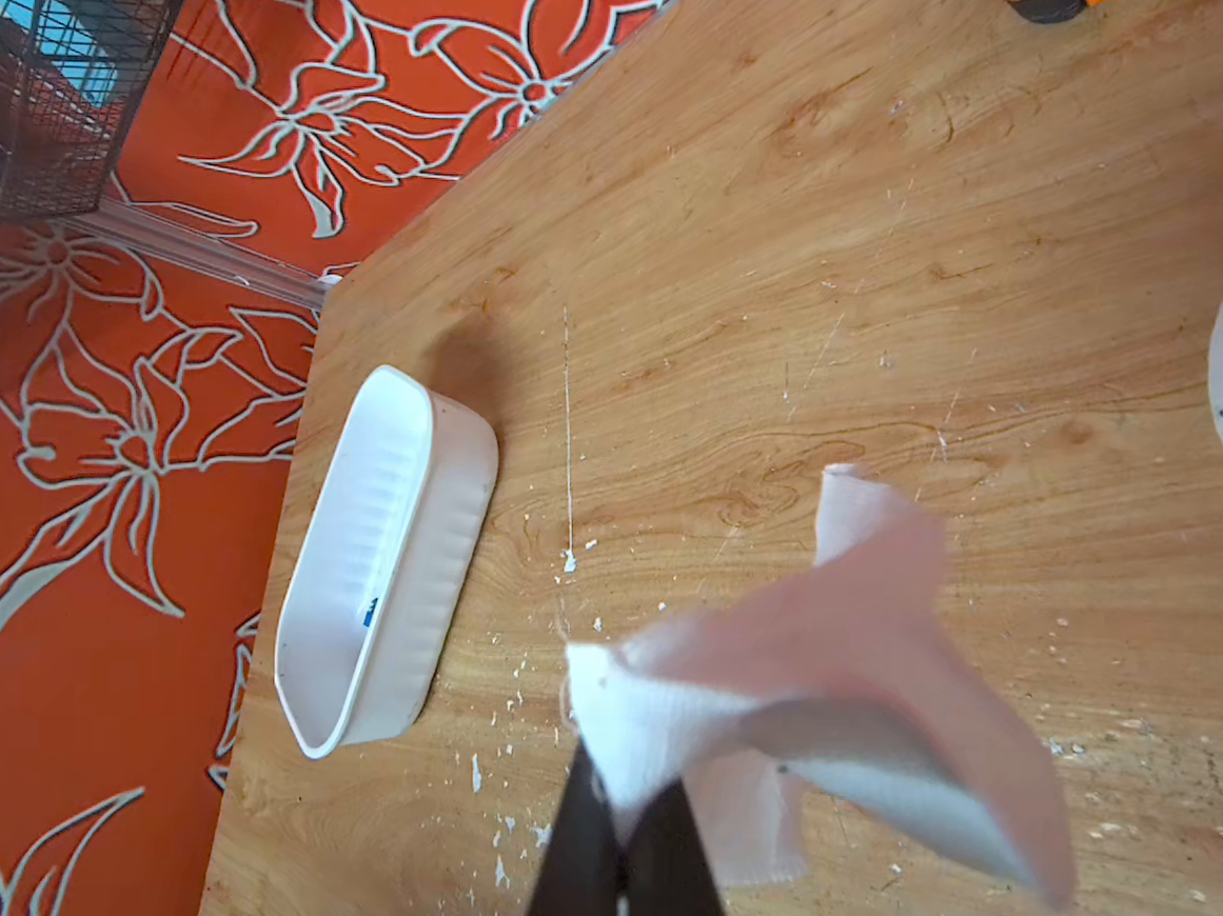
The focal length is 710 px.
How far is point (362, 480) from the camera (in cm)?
58.6
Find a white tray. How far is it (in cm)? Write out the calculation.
Pixel: (411, 525)
Opposite edges: (320, 757), (437, 394)
Size in pixels = √((437 − 320)² + (757 − 394)²) = 381 px
Actual size ≈ 25.2 cm
Depth = focal length × actual size / size in pixels = 710 × 25.2 / 381 = 47.0 cm
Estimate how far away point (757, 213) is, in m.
0.393
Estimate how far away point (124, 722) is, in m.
0.750
